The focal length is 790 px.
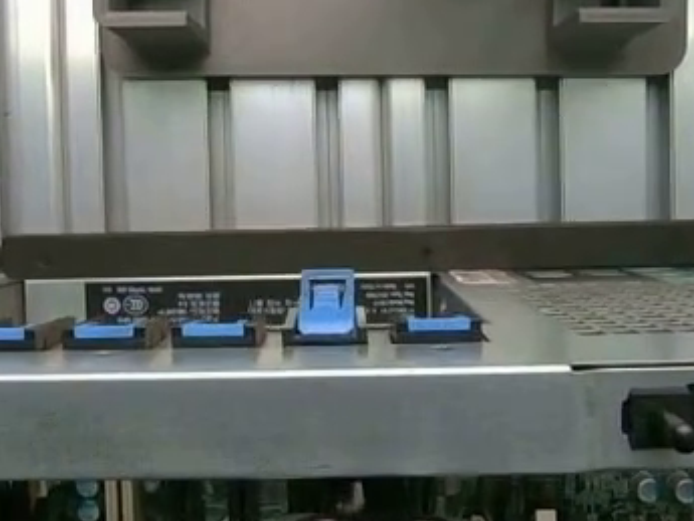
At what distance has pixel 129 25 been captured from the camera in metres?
0.246

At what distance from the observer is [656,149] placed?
0.950 ft

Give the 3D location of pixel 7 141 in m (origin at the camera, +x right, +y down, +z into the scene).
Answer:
(-0.128, -0.045, 0.292)

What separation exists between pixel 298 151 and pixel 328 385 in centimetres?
17.9

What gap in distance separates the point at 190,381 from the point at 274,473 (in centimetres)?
1.9

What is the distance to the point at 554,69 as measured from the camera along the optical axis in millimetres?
286

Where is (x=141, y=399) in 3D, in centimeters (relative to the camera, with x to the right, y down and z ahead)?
(-3.2, 2.2, 12.4)

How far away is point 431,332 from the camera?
143mm

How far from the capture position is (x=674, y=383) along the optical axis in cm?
12.4

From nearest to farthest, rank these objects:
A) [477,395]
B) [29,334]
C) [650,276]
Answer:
[477,395] < [29,334] < [650,276]

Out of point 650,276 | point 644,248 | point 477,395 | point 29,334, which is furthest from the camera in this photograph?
point 644,248

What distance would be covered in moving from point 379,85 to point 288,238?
0.218 ft

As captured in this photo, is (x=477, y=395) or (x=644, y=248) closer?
(x=477, y=395)

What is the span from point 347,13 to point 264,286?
103 millimetres

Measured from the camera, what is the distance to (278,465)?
0.124 metres

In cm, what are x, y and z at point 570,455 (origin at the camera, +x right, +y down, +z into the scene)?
(3.4, 3.0, 12.4)

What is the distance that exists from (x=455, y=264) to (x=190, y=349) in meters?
0.150

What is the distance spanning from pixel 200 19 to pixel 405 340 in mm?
174

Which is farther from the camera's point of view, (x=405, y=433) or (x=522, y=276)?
(x=522, y=276)

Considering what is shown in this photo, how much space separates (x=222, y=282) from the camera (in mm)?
275

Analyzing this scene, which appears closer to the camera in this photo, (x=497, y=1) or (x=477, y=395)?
(x=477, y=395)

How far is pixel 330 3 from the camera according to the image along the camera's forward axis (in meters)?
0.284

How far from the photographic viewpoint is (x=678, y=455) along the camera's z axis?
12.5 centimetres
